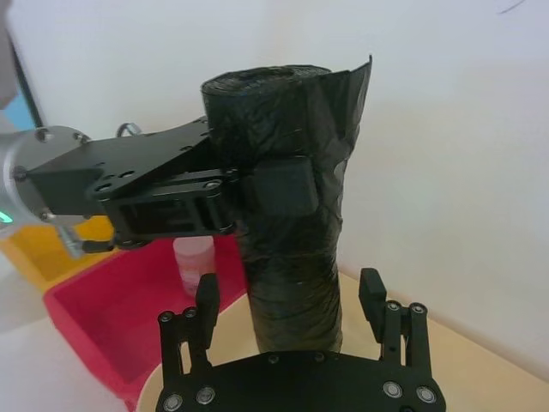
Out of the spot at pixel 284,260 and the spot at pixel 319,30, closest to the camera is the spot at pixel 284,260.
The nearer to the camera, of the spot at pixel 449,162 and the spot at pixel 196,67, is the spot at pixel 449,162.
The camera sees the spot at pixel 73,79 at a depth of 64.3 cm.
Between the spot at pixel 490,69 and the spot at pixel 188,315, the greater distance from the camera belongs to the spot at pixel 490,69.
